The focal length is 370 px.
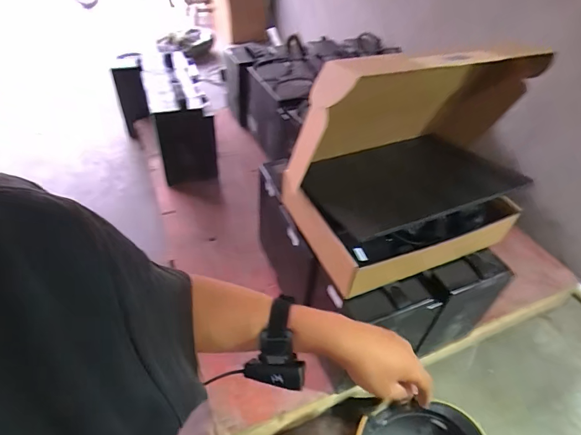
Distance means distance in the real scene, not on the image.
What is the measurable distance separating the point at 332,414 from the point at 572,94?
3.827 ft

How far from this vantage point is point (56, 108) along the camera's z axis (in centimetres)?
105.8

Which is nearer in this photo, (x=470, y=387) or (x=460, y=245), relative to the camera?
(x=460, y=245)

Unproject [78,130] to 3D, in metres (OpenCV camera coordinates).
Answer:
(-0.624, -0.258, 1.094)

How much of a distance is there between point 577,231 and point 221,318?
1202 mm

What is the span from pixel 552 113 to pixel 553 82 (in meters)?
0.104

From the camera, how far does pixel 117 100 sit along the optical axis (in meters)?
1.010

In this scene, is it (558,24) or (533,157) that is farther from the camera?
(533,157)

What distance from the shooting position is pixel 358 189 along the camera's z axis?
60.3 centimetres

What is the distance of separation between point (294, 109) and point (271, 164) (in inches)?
8.70

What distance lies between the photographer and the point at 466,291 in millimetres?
657

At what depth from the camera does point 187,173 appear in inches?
40.40

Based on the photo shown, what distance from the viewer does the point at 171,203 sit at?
974 mm

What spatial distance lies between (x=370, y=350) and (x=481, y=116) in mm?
535

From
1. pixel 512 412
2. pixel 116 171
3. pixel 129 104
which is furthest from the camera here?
pixel 116 171

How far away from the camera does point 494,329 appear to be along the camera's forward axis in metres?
0.971

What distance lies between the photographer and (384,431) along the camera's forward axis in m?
0.761

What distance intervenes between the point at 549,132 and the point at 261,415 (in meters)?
1.223

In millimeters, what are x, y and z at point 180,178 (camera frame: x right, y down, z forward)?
(-320, -115, 1079)

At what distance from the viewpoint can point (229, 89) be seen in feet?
4.112

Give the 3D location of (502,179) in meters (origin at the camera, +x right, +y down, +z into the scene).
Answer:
(0.355, -0.064, 0.617)

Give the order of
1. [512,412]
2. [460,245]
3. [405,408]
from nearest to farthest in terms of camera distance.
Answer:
[460,245], [405,408], [512,412]
